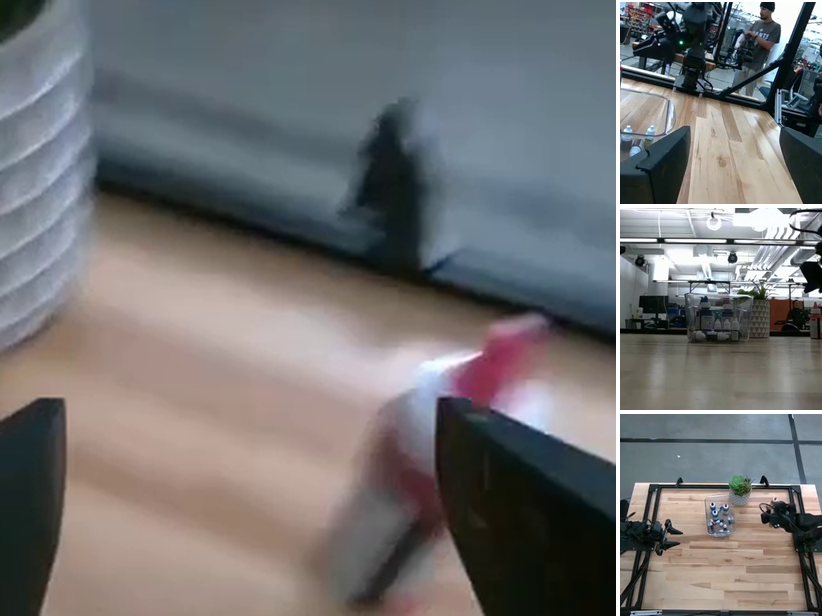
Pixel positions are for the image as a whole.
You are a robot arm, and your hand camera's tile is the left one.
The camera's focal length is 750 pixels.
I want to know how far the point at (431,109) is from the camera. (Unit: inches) approx. 80.6 in
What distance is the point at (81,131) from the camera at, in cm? approx. 25.2 cm
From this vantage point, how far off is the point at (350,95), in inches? approx. 81.0 in
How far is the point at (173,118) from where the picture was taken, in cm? approx. 187.0 cm
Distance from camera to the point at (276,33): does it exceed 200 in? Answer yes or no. no
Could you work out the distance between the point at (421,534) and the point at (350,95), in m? approx. 1.971 m
